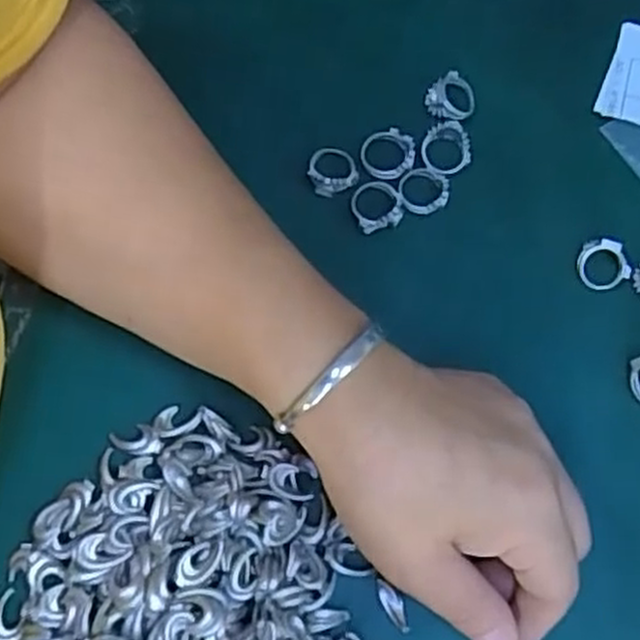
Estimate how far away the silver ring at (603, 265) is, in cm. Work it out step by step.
Opposite edges: (575, 267), (632, 267)
True size: about 2.5 cm
Apparent size = 632 - 575 = 57 px
Focal length: about 770 px
Depth = focal length * true size / apparent size = 770 * 2.5 / 57 = 33.8 cm
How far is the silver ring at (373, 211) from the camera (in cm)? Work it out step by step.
Opposite edges: (369, 180), (369, 235)
True size: about 2.4 cm
Apparent size = 235 - 180 = 55 px
Depth = focal length * true size / apparent size = 770 * 2.4 / 55 = 33.6 cm
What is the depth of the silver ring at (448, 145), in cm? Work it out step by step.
Opposite edges: (447, 121), (447, 177)
True size: about 2.5 cm
Apparent size = 177 - 121 = 56 px
Depth = focal length * true size / apparent size = 770 * 2.5 / 56 = 34.4 cm
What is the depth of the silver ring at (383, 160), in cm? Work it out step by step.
Opposite edges: (359, 154), (415, 154)
True size: about 2.5 cm
Apparent size = 415 - 359 = 56 px
Depth = focal length * true size / apparent size = 770 * 2.5 / 56 = 34.4 cm
